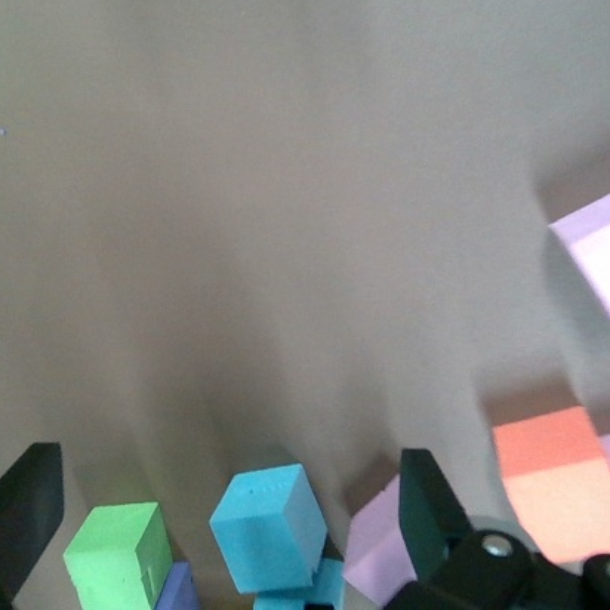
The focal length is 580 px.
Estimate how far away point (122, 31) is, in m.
0.399
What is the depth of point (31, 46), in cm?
41.9
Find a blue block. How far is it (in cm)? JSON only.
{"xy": [268, 524], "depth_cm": 39.6}
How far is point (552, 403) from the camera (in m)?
0.382
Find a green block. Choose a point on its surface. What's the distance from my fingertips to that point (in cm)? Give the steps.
Where the fingertips would meet: at (232, 478), depth ≈ 16.4 cm
Green block: at (117, 557), depth ≈ 43.7 cm
Ahead = object depth − fingertip depth = 43.7 − 16.4 = 27.3 cm
Right of the fingertips ≈ -10.5 cm
Down from the fingertips ≈ 16.5 cm
Straight-line distance = √(ahead² + right² + down²) = √(27.3² + (-10.5)² + 16.5²) = 33.6 cm
